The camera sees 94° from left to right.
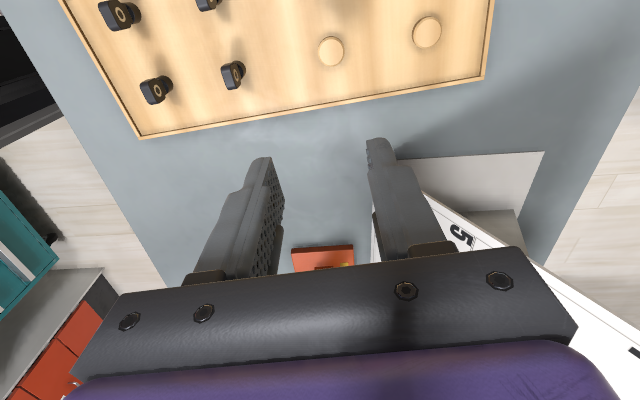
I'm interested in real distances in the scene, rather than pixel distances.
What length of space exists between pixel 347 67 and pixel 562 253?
1.871m

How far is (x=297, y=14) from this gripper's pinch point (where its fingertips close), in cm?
18.1

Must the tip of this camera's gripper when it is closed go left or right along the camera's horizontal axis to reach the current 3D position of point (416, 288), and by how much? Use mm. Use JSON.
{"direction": "right", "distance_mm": 18}

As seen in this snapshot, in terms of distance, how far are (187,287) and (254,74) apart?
0.260m

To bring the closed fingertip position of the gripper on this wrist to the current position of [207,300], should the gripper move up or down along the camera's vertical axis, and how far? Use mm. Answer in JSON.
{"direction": "down", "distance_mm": 37}

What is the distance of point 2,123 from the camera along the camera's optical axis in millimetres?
538

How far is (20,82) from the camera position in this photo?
592mm

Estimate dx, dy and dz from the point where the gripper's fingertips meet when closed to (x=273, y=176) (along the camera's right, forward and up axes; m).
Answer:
(-0.024, -0.007, -0.003)

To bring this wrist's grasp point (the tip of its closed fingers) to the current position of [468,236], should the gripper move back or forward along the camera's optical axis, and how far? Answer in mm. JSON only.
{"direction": "forward", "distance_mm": 105}

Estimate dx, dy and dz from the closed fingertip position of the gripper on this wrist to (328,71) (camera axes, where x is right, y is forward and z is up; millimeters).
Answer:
(7, 132, 109)

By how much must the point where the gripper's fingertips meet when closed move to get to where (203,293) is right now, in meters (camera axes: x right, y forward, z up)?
(-0.029, -0.083, -0.036)

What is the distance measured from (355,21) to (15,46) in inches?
31.45

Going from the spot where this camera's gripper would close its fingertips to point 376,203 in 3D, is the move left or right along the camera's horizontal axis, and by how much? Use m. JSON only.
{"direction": "right", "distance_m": 0.018}

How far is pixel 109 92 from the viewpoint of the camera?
0.307 metres

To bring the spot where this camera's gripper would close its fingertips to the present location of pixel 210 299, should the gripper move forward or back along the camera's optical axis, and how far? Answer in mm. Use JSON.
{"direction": "back", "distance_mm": 85}

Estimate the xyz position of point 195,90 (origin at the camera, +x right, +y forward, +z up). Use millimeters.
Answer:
(-124, 297, 109)

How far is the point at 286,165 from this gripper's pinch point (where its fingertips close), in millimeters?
208

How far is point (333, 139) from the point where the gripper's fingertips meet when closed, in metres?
0.190

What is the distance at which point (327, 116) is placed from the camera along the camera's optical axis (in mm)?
319

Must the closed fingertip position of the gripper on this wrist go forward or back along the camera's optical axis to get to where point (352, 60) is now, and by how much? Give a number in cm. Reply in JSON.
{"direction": "forward", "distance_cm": 12.6}
